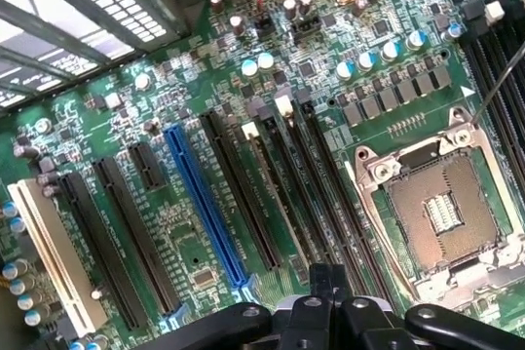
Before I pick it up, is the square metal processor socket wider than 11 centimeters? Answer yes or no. no
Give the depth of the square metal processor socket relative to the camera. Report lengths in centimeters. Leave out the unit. 21.0
